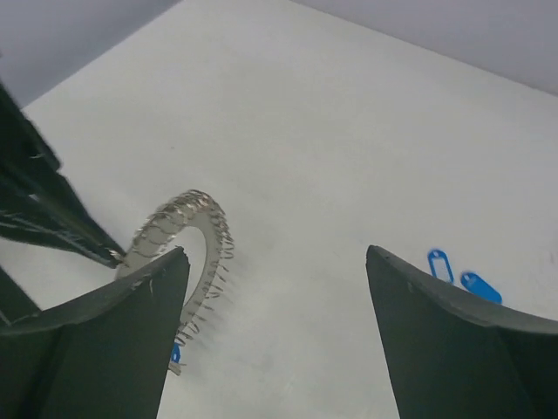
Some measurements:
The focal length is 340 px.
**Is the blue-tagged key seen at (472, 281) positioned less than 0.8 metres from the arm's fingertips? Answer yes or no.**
yes

